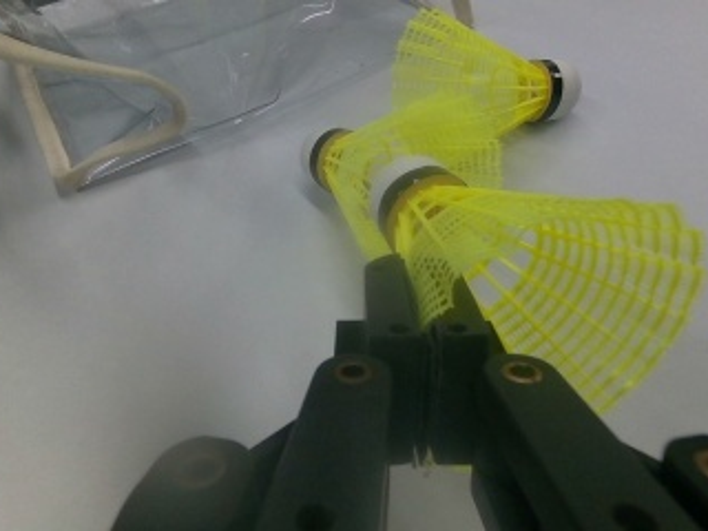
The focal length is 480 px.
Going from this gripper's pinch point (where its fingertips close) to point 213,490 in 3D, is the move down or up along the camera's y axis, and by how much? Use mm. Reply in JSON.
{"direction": "down", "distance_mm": 18}

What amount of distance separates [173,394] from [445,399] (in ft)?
0.375

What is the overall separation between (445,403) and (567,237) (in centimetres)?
7.4

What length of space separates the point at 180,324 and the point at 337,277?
0.060 m

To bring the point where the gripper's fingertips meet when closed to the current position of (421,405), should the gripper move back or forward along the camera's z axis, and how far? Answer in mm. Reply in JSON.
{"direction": "back", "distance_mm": 34}

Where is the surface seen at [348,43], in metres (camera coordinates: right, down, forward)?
(-0.003, -0.136, 0.293)

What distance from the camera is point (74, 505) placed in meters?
0.142

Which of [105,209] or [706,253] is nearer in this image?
[706,253]

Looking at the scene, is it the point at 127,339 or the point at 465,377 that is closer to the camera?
the point at 465,377

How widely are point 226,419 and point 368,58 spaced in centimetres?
21.6

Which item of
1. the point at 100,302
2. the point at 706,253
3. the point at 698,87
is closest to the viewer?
the point at 706,253

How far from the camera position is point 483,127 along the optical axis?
6.36 inches

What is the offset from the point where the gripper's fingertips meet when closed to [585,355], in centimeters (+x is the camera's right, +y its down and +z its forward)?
(4.9, 1.7, 1.3)

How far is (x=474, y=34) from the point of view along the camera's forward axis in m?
0.179

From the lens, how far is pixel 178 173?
23.5 centimetres

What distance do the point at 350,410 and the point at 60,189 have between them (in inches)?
9.29

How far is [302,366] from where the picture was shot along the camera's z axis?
0.160 metres

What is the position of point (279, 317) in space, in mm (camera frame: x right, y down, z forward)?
(-27, 19, 174)

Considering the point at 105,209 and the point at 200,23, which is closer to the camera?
the point at 105,209

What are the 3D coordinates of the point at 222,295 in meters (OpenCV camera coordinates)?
(-0.050, 0.011, 0.184)

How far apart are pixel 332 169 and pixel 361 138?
2.9 centimetres

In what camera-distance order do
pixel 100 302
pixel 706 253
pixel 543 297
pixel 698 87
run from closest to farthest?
pixel 543 297 < pixel 706 253 < pixel 100 302 < pixel 698 87

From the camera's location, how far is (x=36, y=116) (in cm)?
26.6

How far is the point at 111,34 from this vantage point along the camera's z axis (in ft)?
1.153

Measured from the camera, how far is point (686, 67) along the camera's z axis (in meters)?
0.235

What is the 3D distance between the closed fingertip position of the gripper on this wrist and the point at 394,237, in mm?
15

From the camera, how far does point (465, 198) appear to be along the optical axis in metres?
0.106
